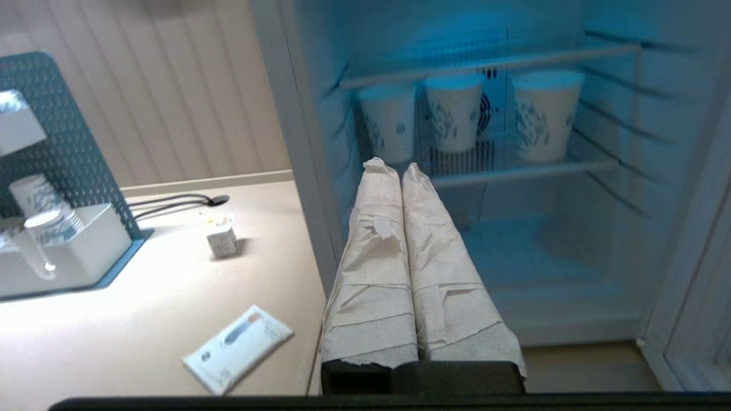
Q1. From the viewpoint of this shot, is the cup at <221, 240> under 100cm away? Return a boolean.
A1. True

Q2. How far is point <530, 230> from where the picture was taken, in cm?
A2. It's about 56.4cm away.

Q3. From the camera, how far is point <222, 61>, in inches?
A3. 34.1in or so.

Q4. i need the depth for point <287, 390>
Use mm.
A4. Around 454mm.

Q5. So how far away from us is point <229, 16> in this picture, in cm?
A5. About 81.5cm from the camera.

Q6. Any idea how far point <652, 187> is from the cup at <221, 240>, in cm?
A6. About 66.4cm apart.

